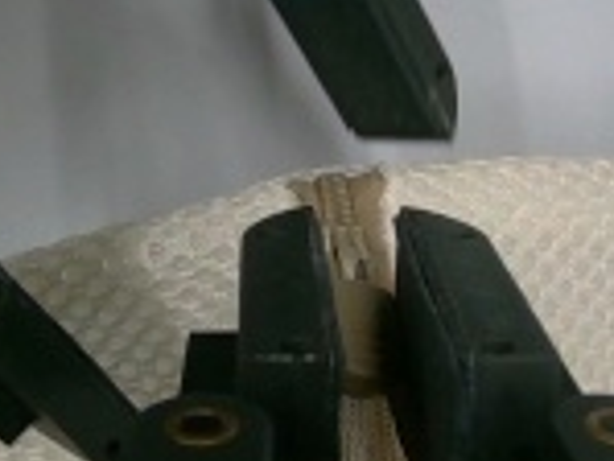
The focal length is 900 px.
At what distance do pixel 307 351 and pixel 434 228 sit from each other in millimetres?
28

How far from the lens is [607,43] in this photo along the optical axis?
194mm

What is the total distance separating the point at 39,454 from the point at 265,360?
0.10m

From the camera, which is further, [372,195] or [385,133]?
[385,133]

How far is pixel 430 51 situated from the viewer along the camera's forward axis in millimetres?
142

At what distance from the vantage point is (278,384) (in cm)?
7.3

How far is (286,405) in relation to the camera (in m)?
0.07

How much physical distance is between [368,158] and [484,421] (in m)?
0.12

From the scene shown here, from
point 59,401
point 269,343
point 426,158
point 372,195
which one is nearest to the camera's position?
point 269,343

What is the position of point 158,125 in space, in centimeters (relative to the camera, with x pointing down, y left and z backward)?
(-2.2, 3.1, -18.4)

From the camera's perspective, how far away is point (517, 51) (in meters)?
0.19

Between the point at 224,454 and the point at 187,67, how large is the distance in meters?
0.13

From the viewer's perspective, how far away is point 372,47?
0.14 m

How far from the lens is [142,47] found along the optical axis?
18.7 centimetres

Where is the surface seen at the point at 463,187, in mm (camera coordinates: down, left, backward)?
(-8, -29, -168)

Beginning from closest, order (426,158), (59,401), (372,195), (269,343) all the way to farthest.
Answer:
(269,343)
(372,195)
(59,401)
(426,158)

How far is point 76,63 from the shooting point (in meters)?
0.18

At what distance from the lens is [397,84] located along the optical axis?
0.466 ft

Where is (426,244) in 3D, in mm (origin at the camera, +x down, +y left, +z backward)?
(1, -12, -92)

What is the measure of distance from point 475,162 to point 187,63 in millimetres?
63

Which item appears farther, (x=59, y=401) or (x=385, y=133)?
(x=385, y=133)
